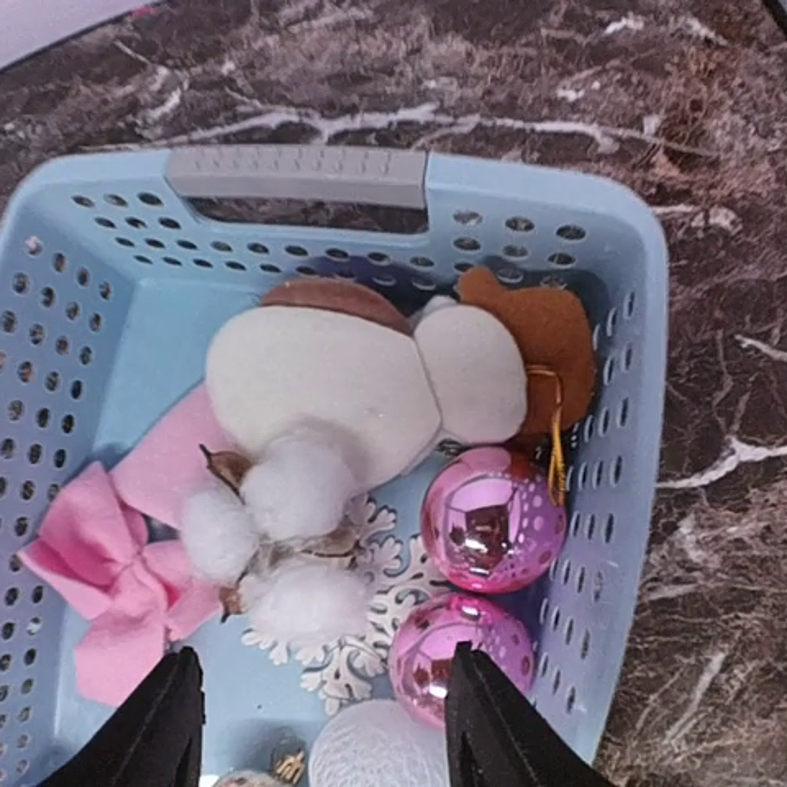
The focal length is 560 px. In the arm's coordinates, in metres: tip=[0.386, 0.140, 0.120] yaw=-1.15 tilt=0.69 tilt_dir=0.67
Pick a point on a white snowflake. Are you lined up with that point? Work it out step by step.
White snowflake: pixel (363, 648)
Going straight down, the gripper lands at: (386, 599)
Offset right in the image ≈ -0.009 m
Offset up in the image ≈ -0.019 m
Image right, in the arm's axes = (cos(yaw), sin(yaw)) = (cos(-1.15), sin(-1.15)) = (0.408, -0.913)
Image up, in the arm's axes = (-sin(yaw), cos(yaw)) = (0.913, 0.408)
Move = offset right * image right + offset up * image up = -0.009 * (0.408, -0.913) + (-0.019) * (0.913, 0.408) = (-0.021, 0.000) m
Goal = tip + move = (0.386, 0.140) + (-0.021, 0.000) = (0.365, 0.140) m
Length of the move = sqrt((-0.021)^2 + 0.000^2) = 0.021 m
Lined up (within 0.02 m)? 0.021 >= 0.02, so no
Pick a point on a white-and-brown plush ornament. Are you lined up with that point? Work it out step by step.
White-and-brown plush ornament: pixel (354, 377)
Going straight down, the gripper lands at: (386, 599)
Offset right in the image ≈ -0.004 m
Offset up in the image ≈ 0.073 m
Image right, in the arm's axes = (cos(yaw), sin(yaw)) = (cos(-1.15), sin(-1.15)) = (0.408, -0.913)
Image up, in the arm's axes = (-sin(yaw), cos(yaw)) = (0.913, 0.408)
Move = offset right * image right + offset up * image up = -0.004 * (0.408, -0.913) + 0.073 * (0.913, 0.408) = (0.065, 0.033) m
Goal = tip + move = (0.386, 0.140) + (0.065, 0.033) = (0.451, 0.173) m
Length of the move = sqrt(0.065^2 + 0.033^2) = 0.073 m
Lined up (within 0.02 m)? 0.073 >= 0.02, so no
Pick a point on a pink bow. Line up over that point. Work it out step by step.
Pink bow: pixel (117, 574)
Going straight down, the gripper lands at: (386, 599)
Offset right in the image ≈ -0.107 m
Offset up in the image ≈ 0.005 m
Image right, in the arm's axes = (cos(yaw), sin(yaw)) = (cos(-1.15), sin(-1.15)) = (0.408, -0.913)
Image up, in the arm's axes = (-sin(yaw), cos(yaw)) = (0.913, 0.408)
Move = offset right * image right + offset up * image up = -0.107 * (0.408, -0.913) + 0.005 * (0.913, 0.408) = (-0.039, 0.100) m
Goal = tip + move = (0.386, 0.140) + (-0.039, 0.100) = (0.347, 0.240) m
Length of the move = sqrt((-0.039)^2 + 0.100^2) = 0.107 m
Lined up before moving (within 0.02 m)? 0.107 >= 0.02, so no
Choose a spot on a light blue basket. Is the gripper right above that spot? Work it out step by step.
Light blue basket: pixel (10, 377)
Going straight down, the gripper lands at: (386, 599)
Offset right in the image ≈ -0.128 m
Offset up in the image ≈ 0.077 m
Image right, in the arm's axes = (cos(yaw), sin(yaw)) = (cos(-1.15), sin(-1.15)) = (0.408, -0.913)
Image up, in the arm's axes = (-sin(yaw), cos(yaw)) = (0.913, 0.408)
Move = offset right * image right + offset up * image up = -0.128 * (0.408, -0.913) + 0.077 * (0.913, 0.408) = (0.018, 0.148) m
Goal = tip + move = (0.386, 0.140) + (0.018, 0.148) = (0.404, 0.288) m
Length of the move = sqrt(0.018^2 + 0.148^2) = 0.149 m
Lined up (within 0.02 m)? 0.149 >= 0.02, so no
